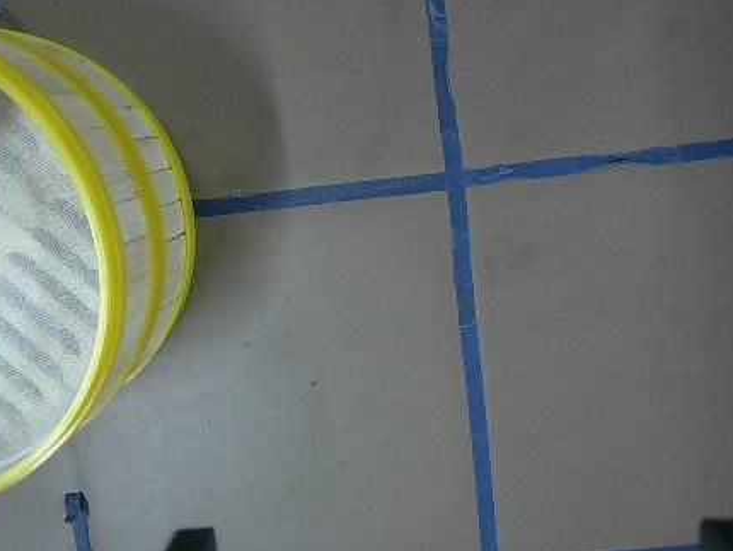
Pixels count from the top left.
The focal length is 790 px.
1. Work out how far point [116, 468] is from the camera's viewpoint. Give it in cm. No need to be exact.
Point [116, 468] sits about 48 cm away.
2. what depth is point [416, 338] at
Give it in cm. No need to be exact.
It's about 46 cm away.
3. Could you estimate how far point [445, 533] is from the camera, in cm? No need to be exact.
48 cm from the camera.
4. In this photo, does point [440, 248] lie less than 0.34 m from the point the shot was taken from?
no
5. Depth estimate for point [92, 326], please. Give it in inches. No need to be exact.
Point [92, 326] sits about 15 in away.
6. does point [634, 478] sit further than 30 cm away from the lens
yes
